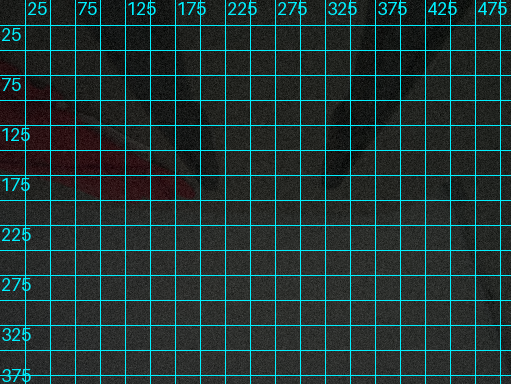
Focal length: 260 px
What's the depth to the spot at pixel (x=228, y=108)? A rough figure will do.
about 27 cm
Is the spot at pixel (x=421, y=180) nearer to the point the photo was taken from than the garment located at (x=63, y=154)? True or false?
false
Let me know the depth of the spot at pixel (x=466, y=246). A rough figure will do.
about 75 cm
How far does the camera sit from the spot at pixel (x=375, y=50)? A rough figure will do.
about 6 cm
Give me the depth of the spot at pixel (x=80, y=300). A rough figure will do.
about 57 cm
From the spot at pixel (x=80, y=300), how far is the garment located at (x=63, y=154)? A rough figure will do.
about 45 cm
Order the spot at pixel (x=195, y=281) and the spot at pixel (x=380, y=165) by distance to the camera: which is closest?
the spot at pixel (x=380, y=165)
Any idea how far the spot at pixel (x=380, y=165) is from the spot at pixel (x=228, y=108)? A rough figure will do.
about 23 cm
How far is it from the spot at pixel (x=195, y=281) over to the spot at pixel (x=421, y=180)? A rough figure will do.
about 51 cm
